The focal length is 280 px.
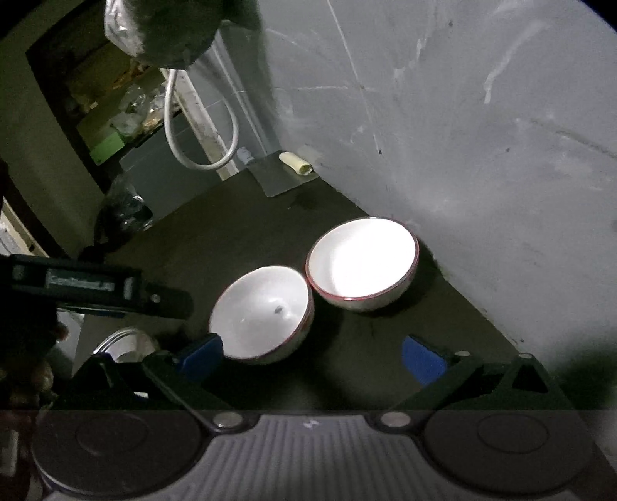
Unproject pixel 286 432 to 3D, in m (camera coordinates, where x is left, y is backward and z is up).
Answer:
(0.005, -0.052, -0.034)

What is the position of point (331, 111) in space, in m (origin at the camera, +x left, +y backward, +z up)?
(-0.017, -0.227, 0.138)

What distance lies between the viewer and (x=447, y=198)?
0.500 feet

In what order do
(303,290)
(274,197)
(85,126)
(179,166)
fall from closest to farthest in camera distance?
(303,290) → (274,197) → (179,166) → (85,126)

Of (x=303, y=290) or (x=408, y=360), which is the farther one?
(x=303, y=290)

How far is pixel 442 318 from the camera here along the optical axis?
0.636 feet

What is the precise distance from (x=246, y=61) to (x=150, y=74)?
64.95 inches

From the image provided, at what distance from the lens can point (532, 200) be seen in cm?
9.1

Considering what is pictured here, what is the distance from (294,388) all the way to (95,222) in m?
1.98

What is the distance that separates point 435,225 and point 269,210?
0.26 metres

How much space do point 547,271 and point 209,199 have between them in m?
0.52

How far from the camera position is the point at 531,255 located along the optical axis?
107mm

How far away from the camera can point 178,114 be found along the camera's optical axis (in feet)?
3.04

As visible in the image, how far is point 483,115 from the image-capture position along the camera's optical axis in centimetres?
9.1

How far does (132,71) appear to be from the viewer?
4.097 feet

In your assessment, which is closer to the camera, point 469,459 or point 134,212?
point 469,459

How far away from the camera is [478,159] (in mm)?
110

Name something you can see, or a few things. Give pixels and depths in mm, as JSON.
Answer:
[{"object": "grey wall", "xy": [482, 135], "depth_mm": 99}]
